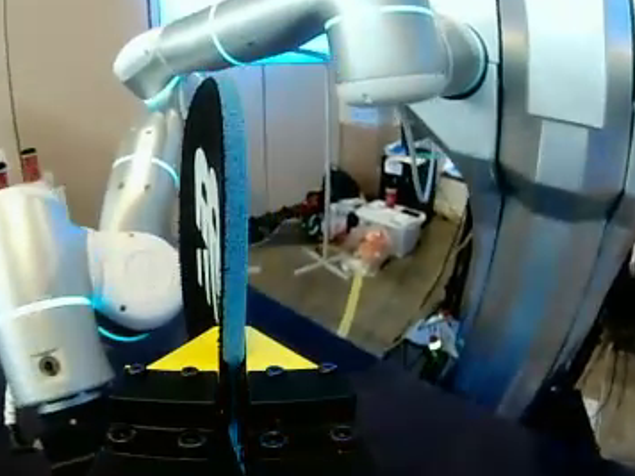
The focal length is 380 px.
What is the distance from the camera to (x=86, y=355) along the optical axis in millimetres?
247

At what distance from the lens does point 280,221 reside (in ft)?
9.389

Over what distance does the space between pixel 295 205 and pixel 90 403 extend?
2.741 metres

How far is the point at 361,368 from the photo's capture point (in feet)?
1.815

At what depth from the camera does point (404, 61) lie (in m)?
0.332

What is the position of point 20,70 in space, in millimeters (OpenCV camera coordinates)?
(-1435, -804, 1290)

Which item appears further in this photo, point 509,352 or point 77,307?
point 509,352

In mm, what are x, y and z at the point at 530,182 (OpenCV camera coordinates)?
(323, -68, 497)

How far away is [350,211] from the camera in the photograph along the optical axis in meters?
2.605

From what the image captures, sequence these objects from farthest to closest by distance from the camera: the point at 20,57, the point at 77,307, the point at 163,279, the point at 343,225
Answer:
the point at 343,225 > the point at 20,57 > the point at 163,279 > the point at 77,307

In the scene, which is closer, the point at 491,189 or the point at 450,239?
the point at 491,189

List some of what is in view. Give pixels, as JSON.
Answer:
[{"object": "insole", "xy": [214, 196]}]

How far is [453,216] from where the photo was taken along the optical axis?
306.8 cm

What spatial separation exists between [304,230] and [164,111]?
2.255 metres

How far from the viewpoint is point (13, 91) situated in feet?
4.289

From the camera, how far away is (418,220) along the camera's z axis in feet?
8.002

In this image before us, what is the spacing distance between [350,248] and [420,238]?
649 mm

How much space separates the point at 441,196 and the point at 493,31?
273.0 cm
